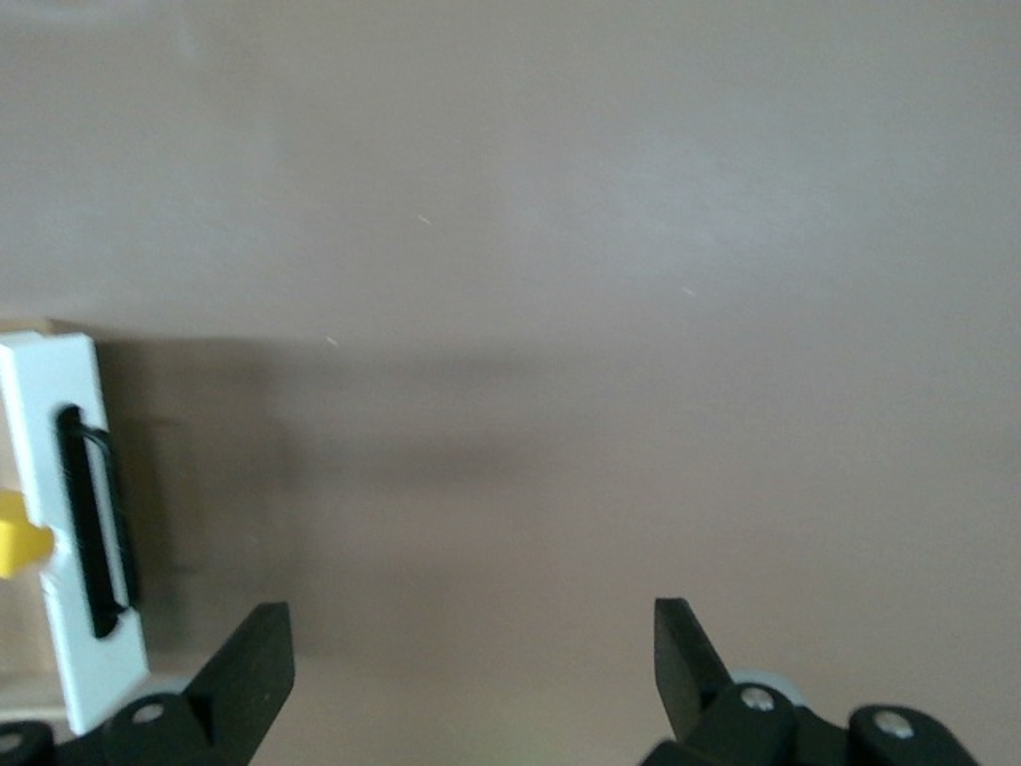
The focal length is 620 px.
Operator: If arms enter from the left and right edges of the photo and the nearer arm always does the grasp, should the left arm take the handle?
Robot: yes
Operator: Say someone nudges the handle straight away from the middle of the picture. Would it slide left or right?
Robot: left
Operator: Someone sees this photo directly on a screen. Which half, right or left, should they look at to find the yellow block at (x=26, y=543)?
Robot: left
